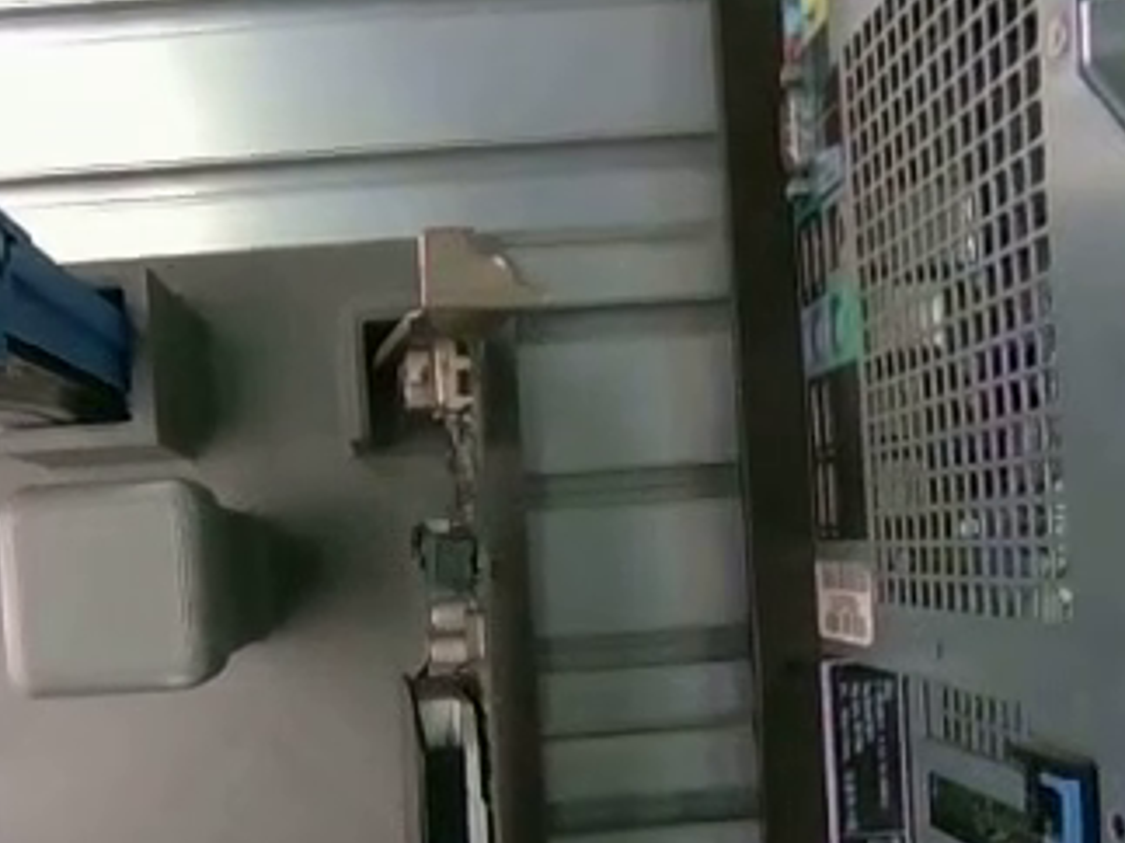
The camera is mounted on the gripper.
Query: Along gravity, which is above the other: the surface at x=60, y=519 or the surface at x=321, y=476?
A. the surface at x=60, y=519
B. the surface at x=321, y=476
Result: A
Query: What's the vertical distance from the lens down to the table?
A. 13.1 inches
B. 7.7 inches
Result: A
